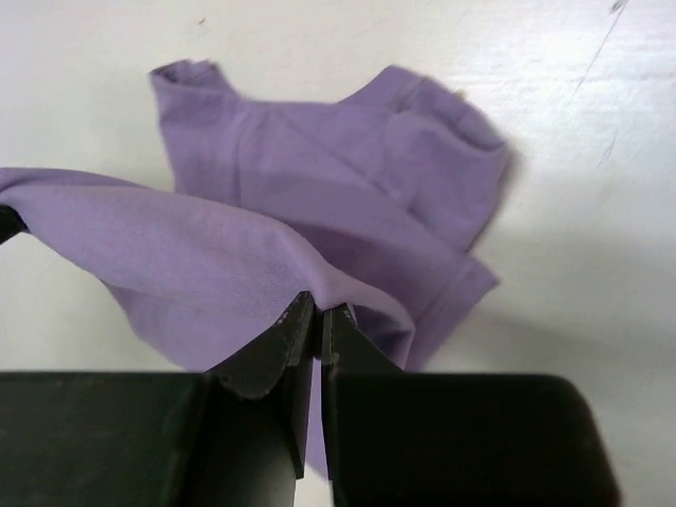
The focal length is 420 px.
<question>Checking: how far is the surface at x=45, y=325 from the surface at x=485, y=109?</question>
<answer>roughly 57.6 centimetres</answer>
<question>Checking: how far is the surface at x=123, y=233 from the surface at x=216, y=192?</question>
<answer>roughly 12.5 centimetres</answer>
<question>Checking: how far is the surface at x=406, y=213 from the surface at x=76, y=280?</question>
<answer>roughly 40.6 centimetres</answer>
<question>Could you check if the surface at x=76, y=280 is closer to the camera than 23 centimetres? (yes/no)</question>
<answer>no</answer>
